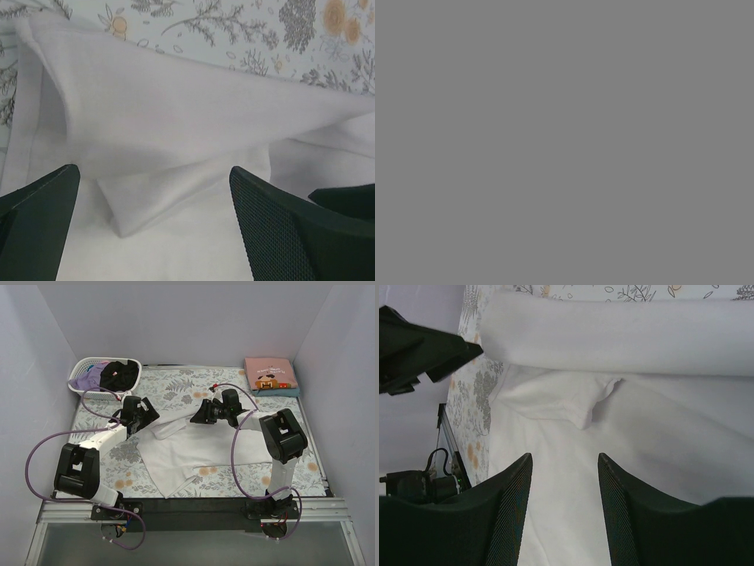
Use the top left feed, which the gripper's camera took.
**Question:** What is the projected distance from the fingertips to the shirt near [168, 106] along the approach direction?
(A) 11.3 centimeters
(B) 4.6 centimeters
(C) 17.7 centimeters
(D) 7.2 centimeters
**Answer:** (D) 7.2 centimeters

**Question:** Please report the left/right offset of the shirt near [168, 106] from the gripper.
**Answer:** 1.1 centimeters to the right.

